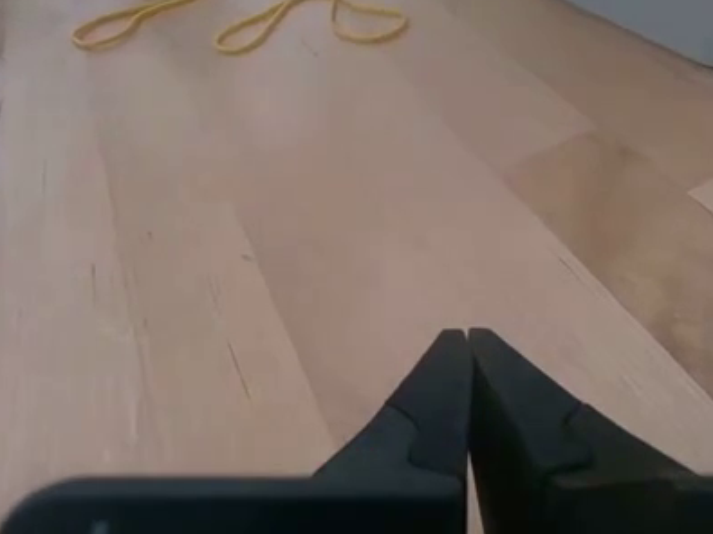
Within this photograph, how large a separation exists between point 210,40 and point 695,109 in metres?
0.26

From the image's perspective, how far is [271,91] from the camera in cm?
29.4

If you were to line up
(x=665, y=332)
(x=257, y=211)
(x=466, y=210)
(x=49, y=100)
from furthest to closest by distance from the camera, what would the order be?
1. (x=49, y=100)
2. (x=257, y=211)
3. (x=466, y=210)
4. (x=665, y=332)

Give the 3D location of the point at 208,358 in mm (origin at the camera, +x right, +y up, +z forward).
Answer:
(-47, -29, 191)

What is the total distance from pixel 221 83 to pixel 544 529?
0.29 metres

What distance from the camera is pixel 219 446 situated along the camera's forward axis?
0.17m

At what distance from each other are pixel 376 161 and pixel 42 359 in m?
0.14

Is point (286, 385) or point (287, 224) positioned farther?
point (287, 224)

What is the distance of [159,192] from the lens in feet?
0.84

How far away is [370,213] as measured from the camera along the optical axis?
0.720ft

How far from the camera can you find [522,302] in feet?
0.58

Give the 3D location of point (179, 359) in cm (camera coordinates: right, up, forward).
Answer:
(-5.6, -3.0, 19.3)

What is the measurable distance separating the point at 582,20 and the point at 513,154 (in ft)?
0.35

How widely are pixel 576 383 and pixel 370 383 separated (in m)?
0.06

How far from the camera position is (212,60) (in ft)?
1.08

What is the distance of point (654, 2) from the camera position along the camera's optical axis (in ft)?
0.76

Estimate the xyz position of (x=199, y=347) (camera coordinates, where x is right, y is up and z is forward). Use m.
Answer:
(-0.050, -0.026, 0.195)

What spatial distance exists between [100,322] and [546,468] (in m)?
0.19

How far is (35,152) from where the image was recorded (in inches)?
11.93

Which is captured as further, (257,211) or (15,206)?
(15,206)

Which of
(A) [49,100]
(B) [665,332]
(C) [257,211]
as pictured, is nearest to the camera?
(B) [665,332]

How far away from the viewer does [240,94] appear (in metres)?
0.30
